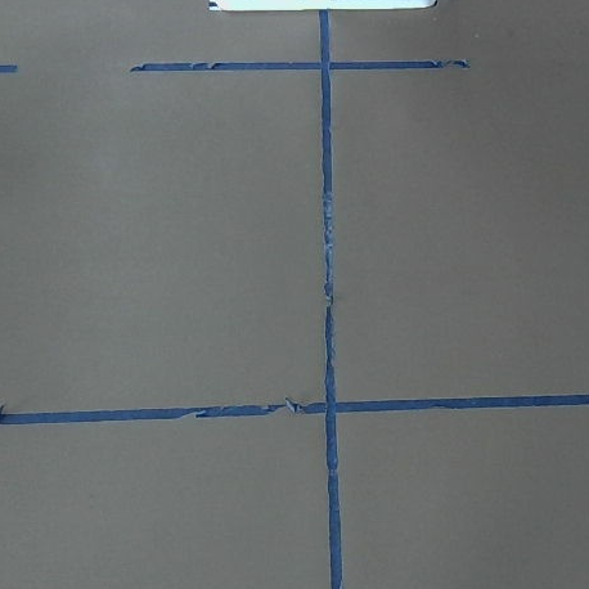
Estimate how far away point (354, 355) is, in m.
0.857
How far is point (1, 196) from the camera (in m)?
0.913
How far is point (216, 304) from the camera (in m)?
0.876
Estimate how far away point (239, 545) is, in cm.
78.1
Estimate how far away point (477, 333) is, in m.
0.872
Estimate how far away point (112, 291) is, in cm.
87.7
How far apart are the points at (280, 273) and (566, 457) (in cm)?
32.8
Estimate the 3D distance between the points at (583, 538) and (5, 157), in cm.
68.9
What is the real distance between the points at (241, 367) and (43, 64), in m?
0.421
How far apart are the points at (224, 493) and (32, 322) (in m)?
0.252
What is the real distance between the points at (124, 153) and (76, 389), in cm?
26.0
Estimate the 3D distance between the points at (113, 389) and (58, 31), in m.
0.436
